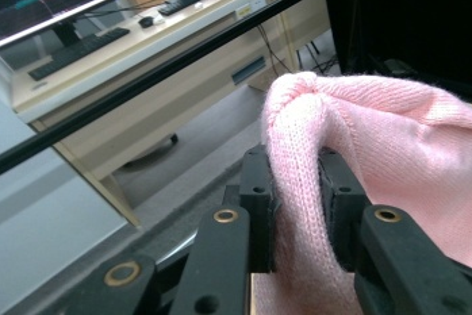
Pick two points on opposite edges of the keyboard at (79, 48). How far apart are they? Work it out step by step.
Actual span ~ 42.6 cm
Edges: (30, 75), (119, 28)
Apparent span = sqrt((119 - 30)**2 + (75 - 28)**2) = 101 px
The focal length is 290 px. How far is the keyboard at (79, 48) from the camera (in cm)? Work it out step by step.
Distance from the camera = focal length * actual span / apparent span = 290 * 42.6 / 101 = 122.3 cm
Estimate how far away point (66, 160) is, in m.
1.132
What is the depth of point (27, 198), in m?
1.091
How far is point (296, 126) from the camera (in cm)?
9.7
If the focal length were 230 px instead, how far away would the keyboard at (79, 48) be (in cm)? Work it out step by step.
Distance from the camera = focal length * actual span / apparent span = 230 * 42.6 / 101 = 97.0 cm
